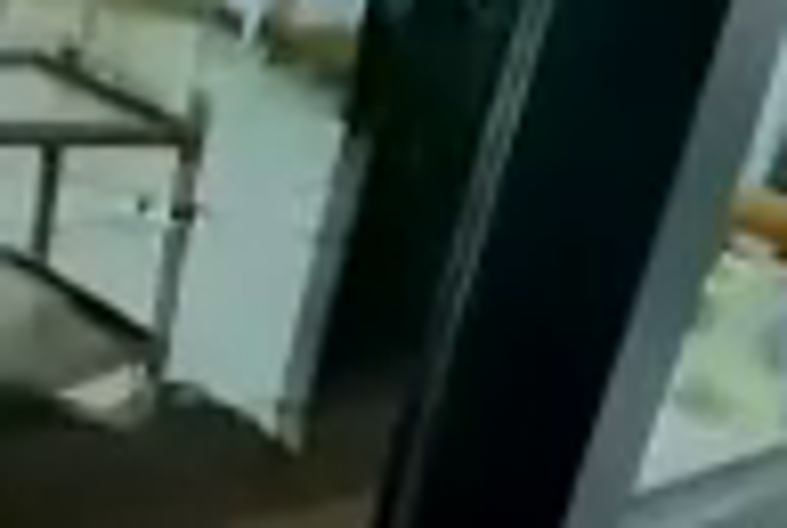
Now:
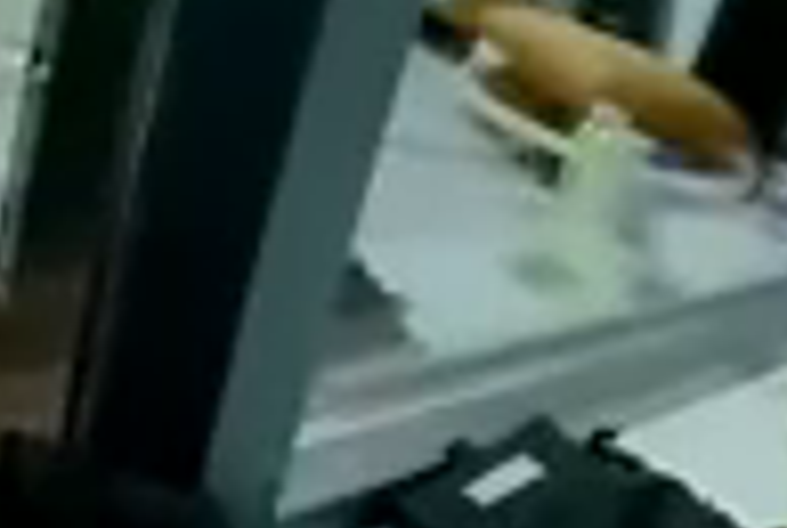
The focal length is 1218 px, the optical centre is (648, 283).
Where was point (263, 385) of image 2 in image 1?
[592, 524]
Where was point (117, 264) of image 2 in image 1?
[429, 411]
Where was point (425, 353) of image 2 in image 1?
[637, 484]
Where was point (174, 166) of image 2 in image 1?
[501, 317]
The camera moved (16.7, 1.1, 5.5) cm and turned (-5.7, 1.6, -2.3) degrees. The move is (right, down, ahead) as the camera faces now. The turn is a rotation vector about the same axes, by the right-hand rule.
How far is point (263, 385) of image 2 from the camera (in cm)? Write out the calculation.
Match in image 1: (592, 524)
Lens distortion: too large to triangulate
Estimated depth ≈ 71.5 cm
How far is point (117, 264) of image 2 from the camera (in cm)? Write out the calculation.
Match in image 1: (429, 411)
Lens distortion: too large to triangulate
Estimated depth ≈ 72.5 cm
